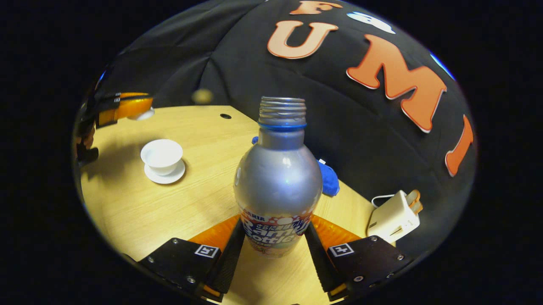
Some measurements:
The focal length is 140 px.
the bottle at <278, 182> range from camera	7 cm
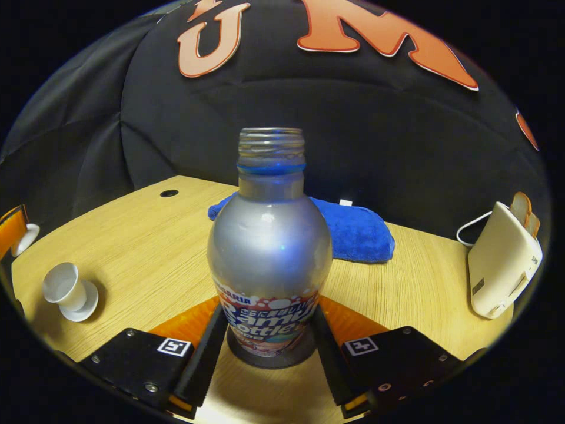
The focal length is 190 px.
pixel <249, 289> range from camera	7 cm
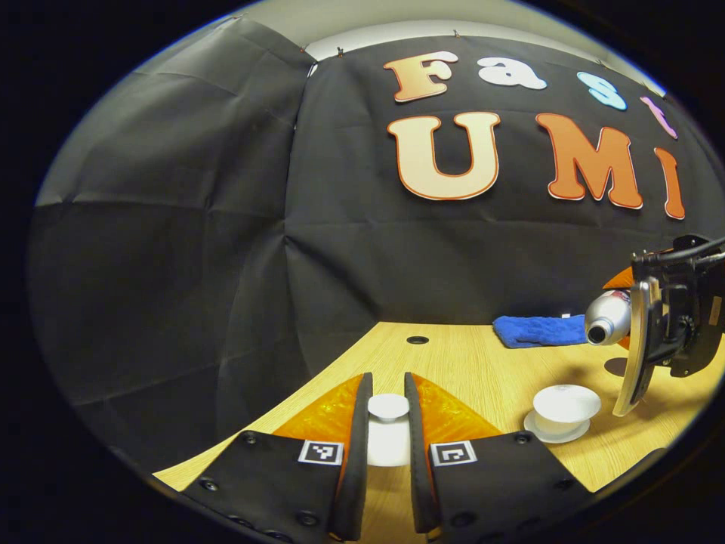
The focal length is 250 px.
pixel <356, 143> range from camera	66 cm
